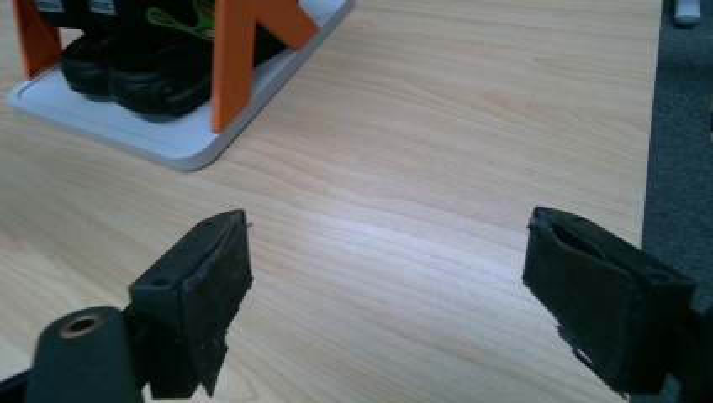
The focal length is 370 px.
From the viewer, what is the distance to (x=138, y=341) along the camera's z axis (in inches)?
2.44

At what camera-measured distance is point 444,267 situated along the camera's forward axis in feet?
0.624

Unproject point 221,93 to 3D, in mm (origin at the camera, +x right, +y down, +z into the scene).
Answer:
(-91, -73, 247)

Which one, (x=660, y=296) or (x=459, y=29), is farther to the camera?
(x=459, y=29)

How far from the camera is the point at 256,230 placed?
220 millimetres

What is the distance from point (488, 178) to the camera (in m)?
0.220

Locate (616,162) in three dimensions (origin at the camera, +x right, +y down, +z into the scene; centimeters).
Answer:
(15.4, -2.3, 21.5)

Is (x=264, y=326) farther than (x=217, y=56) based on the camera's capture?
No

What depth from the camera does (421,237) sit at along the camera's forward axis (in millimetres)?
203

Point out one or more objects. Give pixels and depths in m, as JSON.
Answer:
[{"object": "orange post", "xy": [231, 57], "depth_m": 0.245}]

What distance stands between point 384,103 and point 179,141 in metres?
0.151

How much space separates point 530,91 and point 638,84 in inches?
2.77

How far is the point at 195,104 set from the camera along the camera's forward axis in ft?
0.915

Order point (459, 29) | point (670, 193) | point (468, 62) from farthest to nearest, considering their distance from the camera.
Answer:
1. point (670, 193)
2. point (459, 29)
3. point (468, 62)

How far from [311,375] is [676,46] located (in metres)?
1.469

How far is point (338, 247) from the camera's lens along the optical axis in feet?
0.674

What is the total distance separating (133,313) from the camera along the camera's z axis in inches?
2.51

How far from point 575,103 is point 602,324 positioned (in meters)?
0.224
